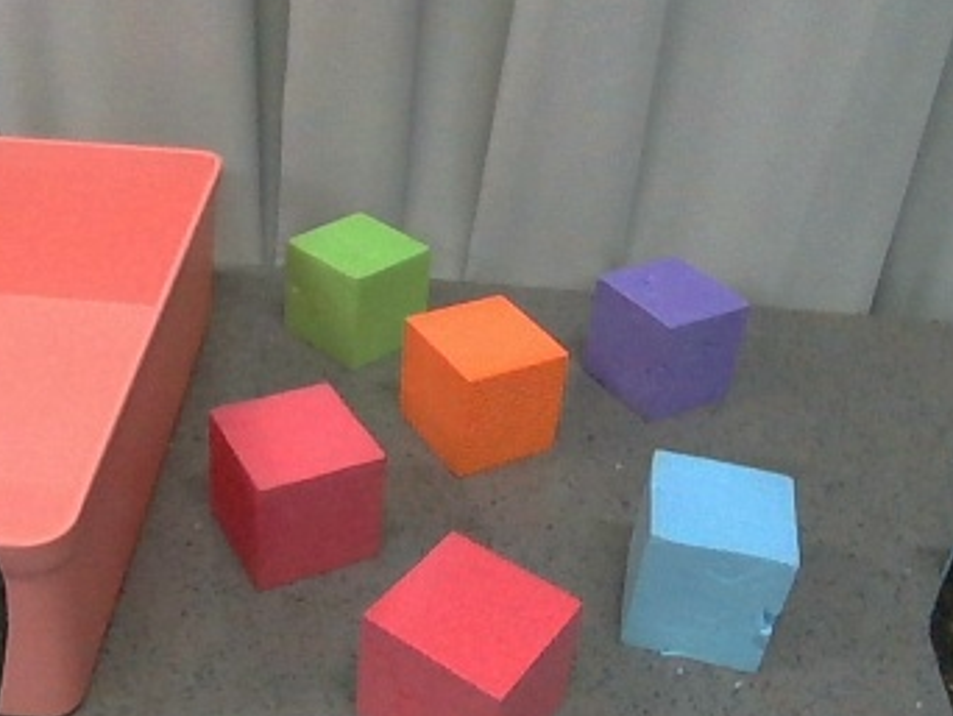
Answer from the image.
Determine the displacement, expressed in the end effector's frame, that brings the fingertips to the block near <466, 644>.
29 millimeters right / 210 millimeters down / 216 millimeters forward
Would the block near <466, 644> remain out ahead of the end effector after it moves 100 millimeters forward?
yes
